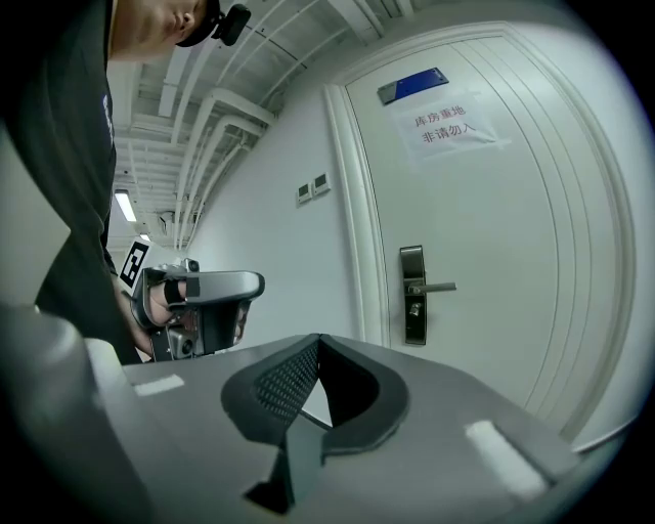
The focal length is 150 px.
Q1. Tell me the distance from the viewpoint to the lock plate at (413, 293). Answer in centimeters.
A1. The camera is 46.0 cm from the lock plate at (413, 293).

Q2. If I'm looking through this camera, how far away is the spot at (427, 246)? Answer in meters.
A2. 0.439 m, roughly.

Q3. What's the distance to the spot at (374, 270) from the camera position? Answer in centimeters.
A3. 54.1 cm from the camera.

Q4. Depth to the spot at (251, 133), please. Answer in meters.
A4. About 1.028 m from the camera.

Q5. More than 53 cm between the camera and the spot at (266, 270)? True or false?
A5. true

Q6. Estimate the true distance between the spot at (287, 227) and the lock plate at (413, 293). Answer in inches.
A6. It comes to 27.2 in.

